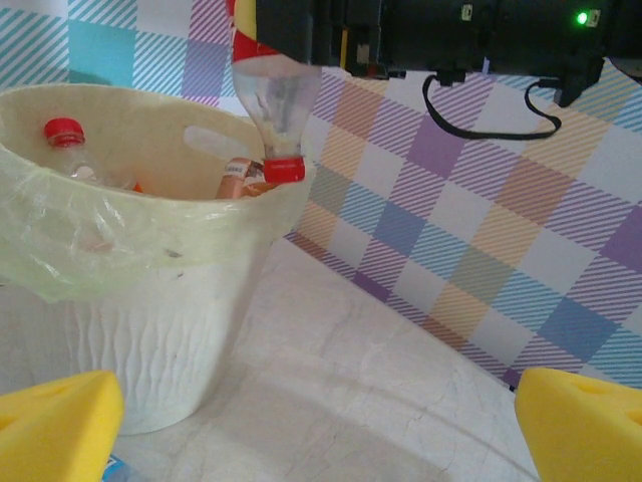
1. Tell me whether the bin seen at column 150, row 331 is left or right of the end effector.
Left
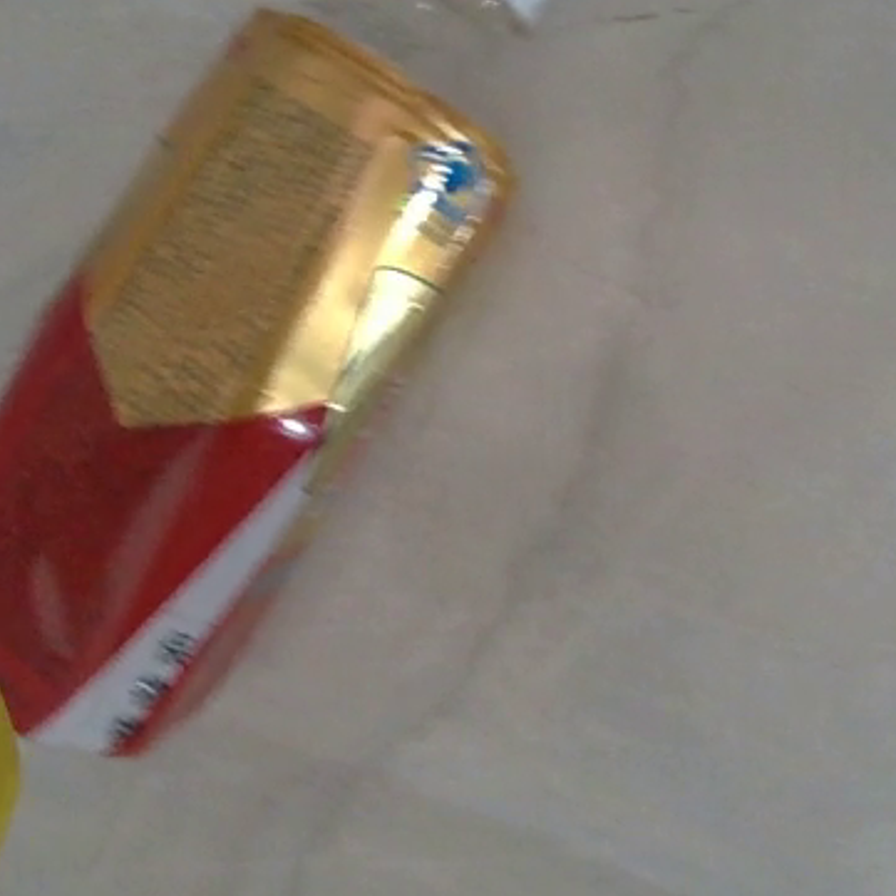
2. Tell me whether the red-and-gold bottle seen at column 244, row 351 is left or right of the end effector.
Left
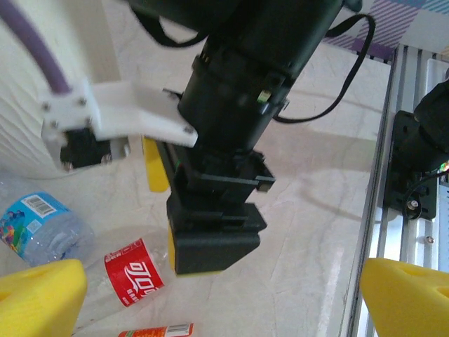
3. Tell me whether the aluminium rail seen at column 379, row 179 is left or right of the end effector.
Right
